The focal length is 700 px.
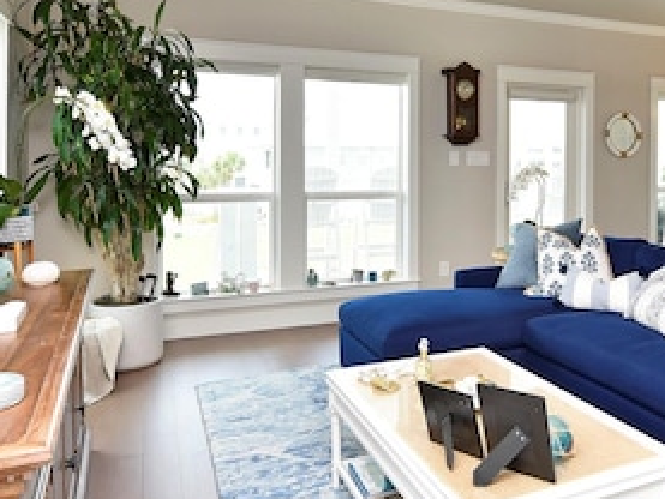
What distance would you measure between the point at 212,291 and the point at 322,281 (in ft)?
2.63

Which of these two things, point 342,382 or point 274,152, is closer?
point 342,382

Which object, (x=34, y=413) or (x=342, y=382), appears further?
(x=342, y=382)

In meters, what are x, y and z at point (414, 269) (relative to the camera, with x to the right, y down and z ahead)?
(0.69, 0.16, 5.76)

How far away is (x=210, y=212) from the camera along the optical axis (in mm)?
5454

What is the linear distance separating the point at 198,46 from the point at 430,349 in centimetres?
287

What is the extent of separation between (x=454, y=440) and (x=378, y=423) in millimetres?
347

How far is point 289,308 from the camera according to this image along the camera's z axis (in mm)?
5567

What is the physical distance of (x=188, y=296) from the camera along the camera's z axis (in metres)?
5.42

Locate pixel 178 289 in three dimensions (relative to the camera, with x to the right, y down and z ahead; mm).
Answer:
(-1030, 264, 5473)

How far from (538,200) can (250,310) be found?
233cm

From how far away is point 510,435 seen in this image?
1801 mm

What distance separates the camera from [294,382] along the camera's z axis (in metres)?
4.24

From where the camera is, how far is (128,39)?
4466 mm

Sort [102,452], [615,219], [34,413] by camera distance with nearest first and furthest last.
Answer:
[34,413]
[102,452]
[615,219]

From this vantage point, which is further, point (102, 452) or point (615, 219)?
point (615, 219)

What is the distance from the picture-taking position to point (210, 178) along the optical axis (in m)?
5.41

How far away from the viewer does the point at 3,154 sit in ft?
14.0

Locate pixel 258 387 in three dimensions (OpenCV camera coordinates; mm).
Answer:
(-369, 757, 4200)

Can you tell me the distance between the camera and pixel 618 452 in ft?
6.30

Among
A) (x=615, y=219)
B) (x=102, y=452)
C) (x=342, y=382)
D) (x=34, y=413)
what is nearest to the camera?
(x=34, y=413)

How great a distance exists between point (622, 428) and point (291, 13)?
4160mm

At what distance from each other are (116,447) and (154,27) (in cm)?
253
